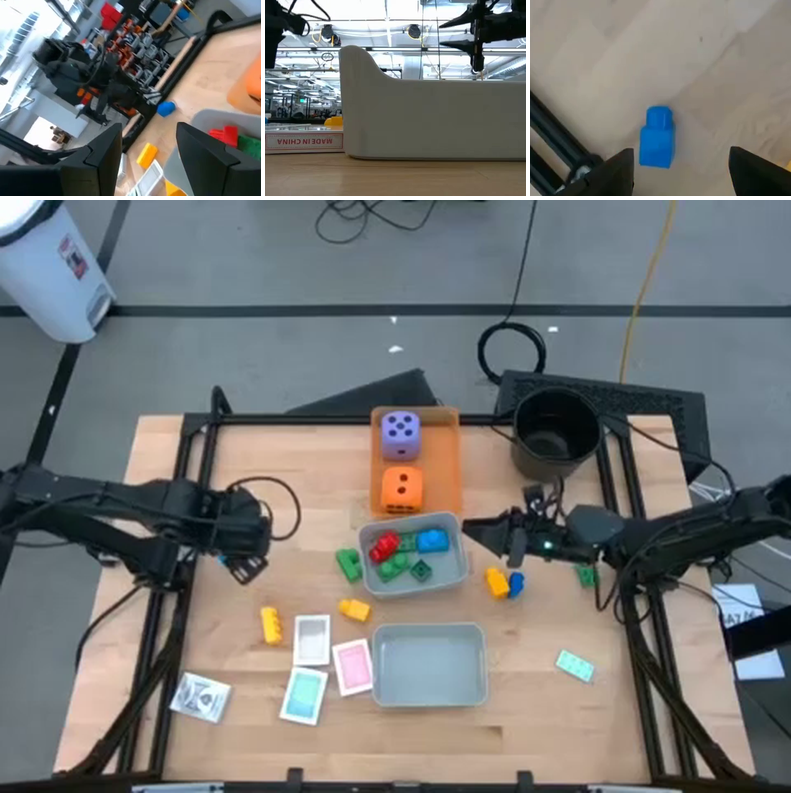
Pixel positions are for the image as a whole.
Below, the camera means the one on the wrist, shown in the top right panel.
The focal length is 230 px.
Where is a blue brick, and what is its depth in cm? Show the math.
Position in the image: (657, 138)
Edge pixels: (657, 105), (657, 167)
Apparent size = 167 - 105 = 62 px
True size ≈ 6.2 cm
Distance from the camera = focal length · true size / apparent size = 230 · 6.2 / 62 = 23.0 cm
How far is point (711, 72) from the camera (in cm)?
22.9
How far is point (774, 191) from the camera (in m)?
0.069
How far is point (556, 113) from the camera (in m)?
0.279
